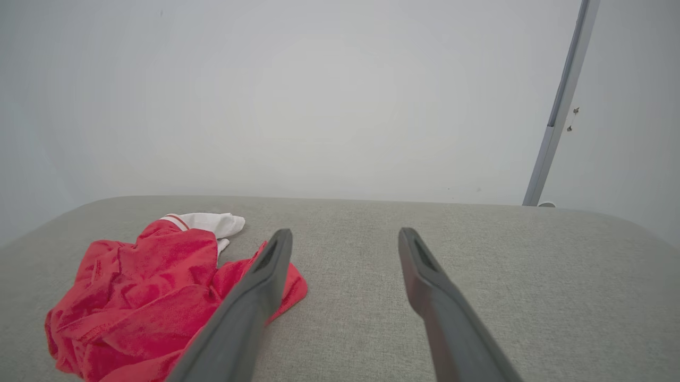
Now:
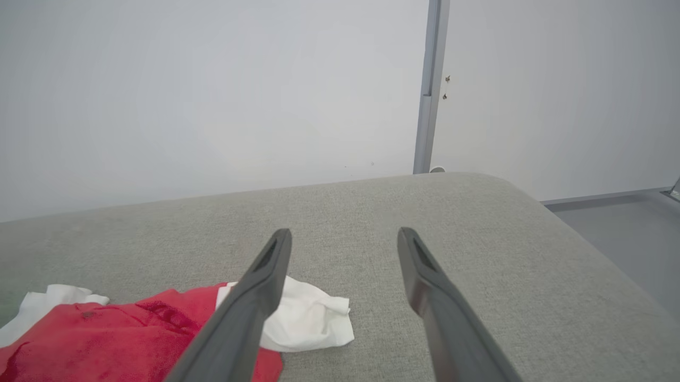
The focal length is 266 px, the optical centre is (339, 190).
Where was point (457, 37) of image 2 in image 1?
[593, 67]
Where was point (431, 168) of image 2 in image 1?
[540, 203]
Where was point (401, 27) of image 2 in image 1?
[535, 54]
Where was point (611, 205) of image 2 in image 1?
out of view
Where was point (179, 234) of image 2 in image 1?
[308, 229]
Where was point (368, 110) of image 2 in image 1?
[484, 134]
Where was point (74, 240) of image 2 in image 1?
hidden
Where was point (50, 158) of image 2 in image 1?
[192, 149]
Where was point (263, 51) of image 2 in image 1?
[390, 72]
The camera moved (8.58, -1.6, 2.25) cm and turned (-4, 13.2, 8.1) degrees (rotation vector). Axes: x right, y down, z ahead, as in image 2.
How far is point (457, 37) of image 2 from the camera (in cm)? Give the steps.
Same point in image 1: (593, 67)
Lens distortion: too large to triangulate
Depth: about 57.2 cm
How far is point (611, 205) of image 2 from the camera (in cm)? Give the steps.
Same point in image 1: out of view, so can't triangulate
Depth: about 95.0 cm
